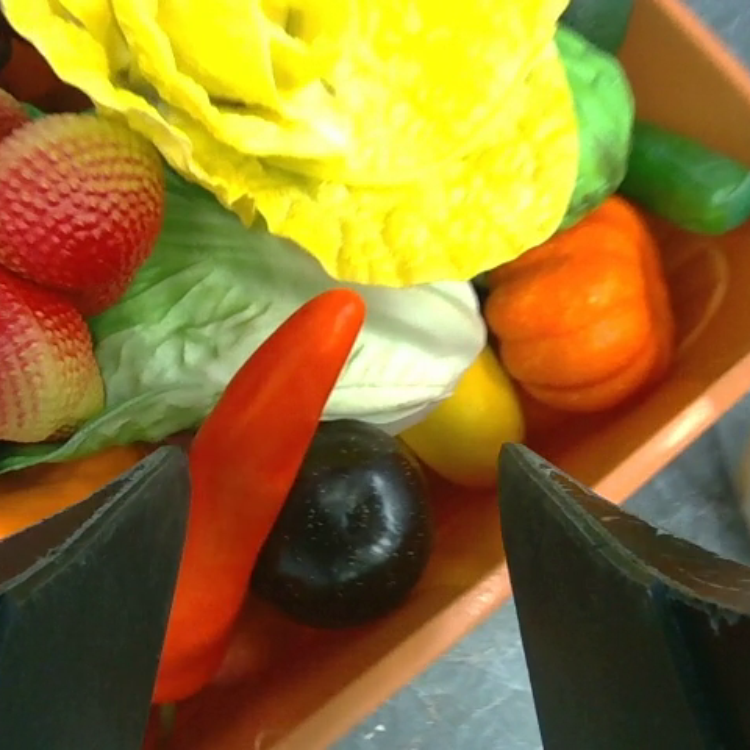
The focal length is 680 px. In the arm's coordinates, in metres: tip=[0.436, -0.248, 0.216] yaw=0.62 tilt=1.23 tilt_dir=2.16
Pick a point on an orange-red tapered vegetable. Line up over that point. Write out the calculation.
Orange-red tapered vegetable: at (253, 436)
Going straight down, the gripper lands at: (326, 499)
Error right in the image ≈ -0.020 m
Error up in the image ≈ 0.007 m
Image right, in the arm's axes = (cos(yaw), sin(yaw)) = (cos(0.62), sin(0.62)) = (0.814, 0.581)
Image up, in the arm's axes = (-sin(yaw), cos(yaw)) = (-0.581, 0.814)
Move = error right × image right + error up × image up = -0.020 × (0.814, 0.581) + 0.007 × (-0.581, 0.814) = (-0.020, -0.006) m
Goal = tip + move = (0.436, -0.248) + (-0.020, -0.006) = (0.416, -0.254) m
Distance to move = √((-0.020)² + (-0.006)²) = 0.021 m
Lined up before the move (within 0.02 m)? 0.021 ≥ 0.02, so no
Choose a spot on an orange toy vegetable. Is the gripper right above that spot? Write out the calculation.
Orange toy vegetable: at (580, 324)
Going straight down, the gripper lands at: (326, 499)
Error right in the image ≈ 0.085 m
Error up in the image ≈ 0.061 m
Image right, in the arm's axes = (cos(yaw), sin(yaw)) = (cos(0.62), sin(0.62)) = (0.814, 0.581)
Image up, in the arm's axes = (-sin(yaw), cos(yaw)) = (-0.581, 0.814)
Move = error right × image right + error up × image up = 0.085 × (0.814, 0.581) + 0.061 × (-0.581, 0.814) = (0.034, 0.099) m
Goal = tip + move = (0.436, -0.248) + (0.034, 0.099) = (0.470, -0.149) m
Distance to move = √(0.034² + 0.099²) = 0.105 m
Lined up (within 0.02 m)? 0.105 ≥ 0.02, so no
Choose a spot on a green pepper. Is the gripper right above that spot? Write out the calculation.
Green pepper: at (686, 180)
Going straight down, the gripper lands at: (326, 499)
Error right in the image ≈ 0.126 m
Error up in the image ≈ 0.113 m
Image right, in the arm's axes = (cos(yaw), sin(yaw)) = (cos(0.62), sin(0.62)) = (0.814, 0.581)
Image up, in the arm's axes = (-sin(yaw), cos(yaw)) = (-0.581, 0.814)
Move = error right × image right + error up × image up = 0.126 × (0.814, 0.581) + 0.113 × (-0.581, 0.814) = (0.037, 0.165) m
Goal = tip + move = (0.436, -0.248) + (0.037, 0.165) = (0.473, -0.083) m
Distance to move = √(0.037² + 0.165²) = 0.169 m
Lined up (within 0.02 m)? 0.169 ≥ 0.02, so no
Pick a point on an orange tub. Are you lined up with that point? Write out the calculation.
Orange tub: at (746, 274)
Going straight down, the gripper lands at: (326, 499)
Error right in the image ≈ 0.152 m
Error up in the image ≈ 0.083 m
Image right, in the arm's axes = (cos(yaw), sin(yaw)) = (cos(0.62), sin(0.62)) = (0.814, 0.581)
Image up, in the arm's axes = (-sin(yaw), cos(yaw)) = (-0.581, 0.814)
Move = error right × image right + error up × image up = 0.152 × (0.814, 0.581) + 0.083 × (-0.581, 0.814) = (0.076, 0.156) m
Goal = tip + move = (0.436, -0.248) + (0.076, 0.156) = (0.512, -0.092) m
Distance to move = √(0.076² + 0.156²) = 0.174 m
Lined up (within 0.02 m)? 0.174 ≥ 0.02, so no
